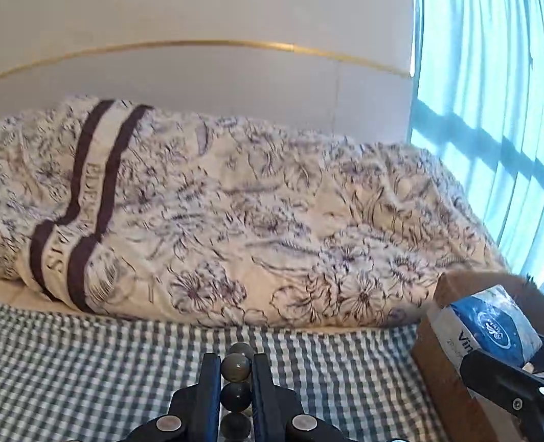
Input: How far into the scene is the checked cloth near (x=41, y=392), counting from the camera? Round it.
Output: About 11 inches from the camera.
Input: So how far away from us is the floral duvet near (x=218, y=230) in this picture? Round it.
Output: It's about 23 inches away.
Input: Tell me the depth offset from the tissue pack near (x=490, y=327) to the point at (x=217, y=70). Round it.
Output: Just about 39 inches.
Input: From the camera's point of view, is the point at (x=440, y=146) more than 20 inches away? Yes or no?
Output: yes
